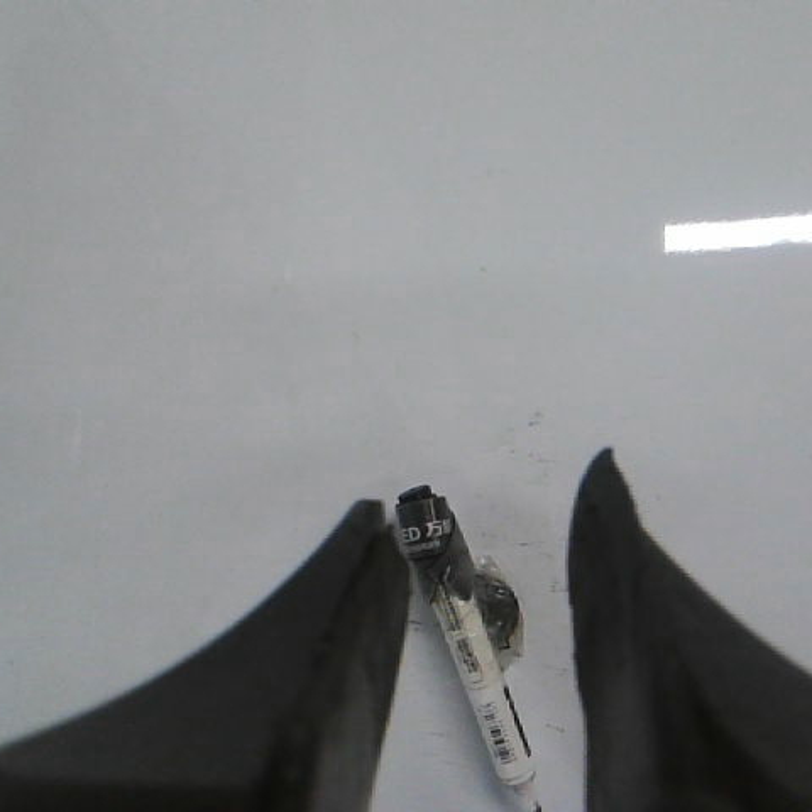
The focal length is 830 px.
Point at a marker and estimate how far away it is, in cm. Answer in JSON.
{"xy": [432, 545], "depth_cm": 29.6}
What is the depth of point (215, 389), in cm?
33.0
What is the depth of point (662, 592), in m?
0.094
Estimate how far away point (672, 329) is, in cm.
30.5
